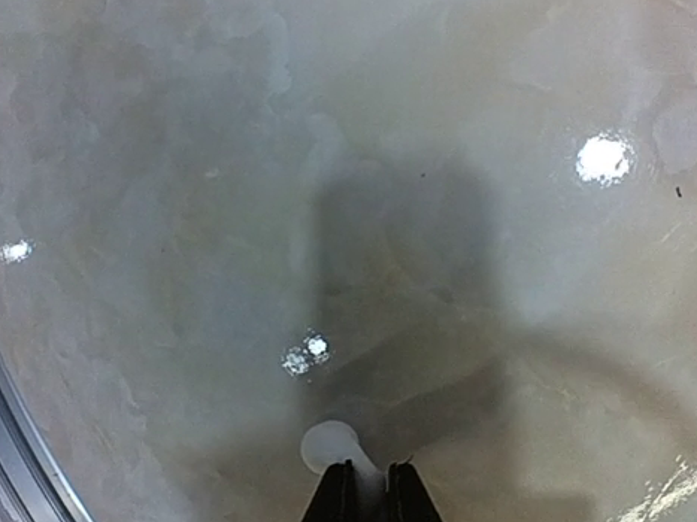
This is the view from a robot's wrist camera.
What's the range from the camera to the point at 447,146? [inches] Estimated at 3.9 in.
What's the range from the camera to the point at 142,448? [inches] Estimated at 5.2 in.
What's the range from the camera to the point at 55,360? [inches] Estimated at 5.5 in.
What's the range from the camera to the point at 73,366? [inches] Estimated at 5.4 in.
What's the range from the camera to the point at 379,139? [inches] Estimated at 4.0 in.
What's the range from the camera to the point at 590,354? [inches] Estimated at 3.7 in.
